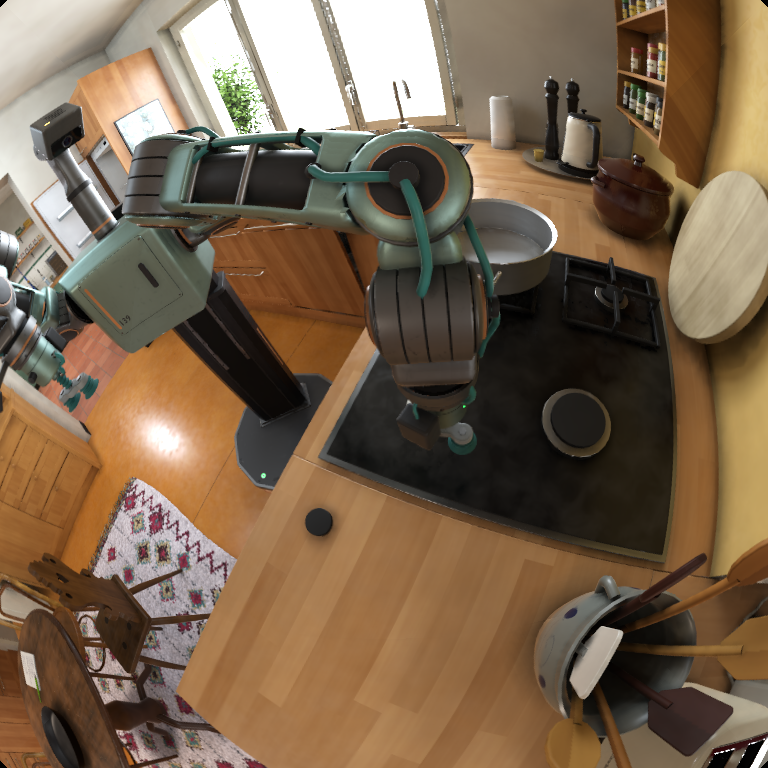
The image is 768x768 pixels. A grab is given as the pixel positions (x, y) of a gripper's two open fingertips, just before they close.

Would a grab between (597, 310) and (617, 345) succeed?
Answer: No

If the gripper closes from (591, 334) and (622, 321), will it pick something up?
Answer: Yes

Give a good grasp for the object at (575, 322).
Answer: [[597, 309], [636, 311]]

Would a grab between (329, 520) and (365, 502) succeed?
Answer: No

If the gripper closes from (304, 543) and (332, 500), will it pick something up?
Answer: Yes

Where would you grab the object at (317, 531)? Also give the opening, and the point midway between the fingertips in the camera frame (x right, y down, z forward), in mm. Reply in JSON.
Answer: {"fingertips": [[293, 522], [346, 524]], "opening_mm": 79, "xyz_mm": [-90, 193, 416]}

